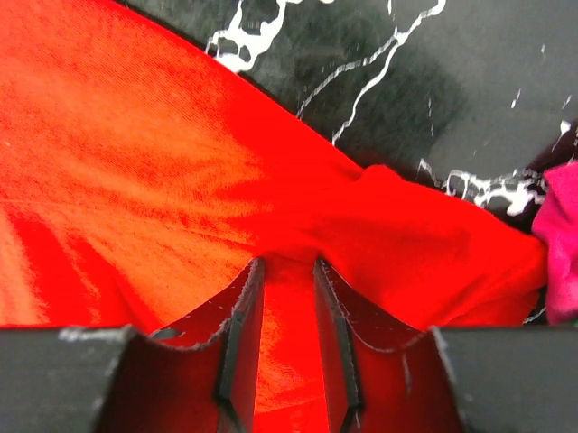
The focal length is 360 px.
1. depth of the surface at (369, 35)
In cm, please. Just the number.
12.2
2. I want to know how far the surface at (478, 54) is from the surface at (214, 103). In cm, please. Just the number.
9.5
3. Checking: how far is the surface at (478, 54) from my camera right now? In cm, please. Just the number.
12.3
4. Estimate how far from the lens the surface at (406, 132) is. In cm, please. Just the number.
13.3
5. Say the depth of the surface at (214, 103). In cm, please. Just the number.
12.9
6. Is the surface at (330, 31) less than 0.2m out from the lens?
Yes
